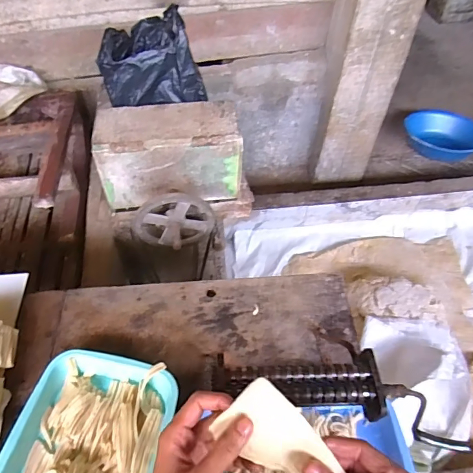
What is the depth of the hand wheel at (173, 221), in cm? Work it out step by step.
Endpoints: (132, 223), (215, 223)
Real size ≈ 20.8 cm
Size in pixels = 215 − 132 = 83 px
Focal length ≈ 420 px
Depth = focal length × real size / size in pixels = 420 × 20.8 / 83 = 105.3 cm
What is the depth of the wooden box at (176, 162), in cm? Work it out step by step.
Endpoints: (91, 153), (242, 153)
Real size ≈ 39.1 cm
Size in pixels = 242 − 91 = 151 px
Depth = focal length × real size / size in pixels = 420 × 39.1 / 151 = 108.8 cm
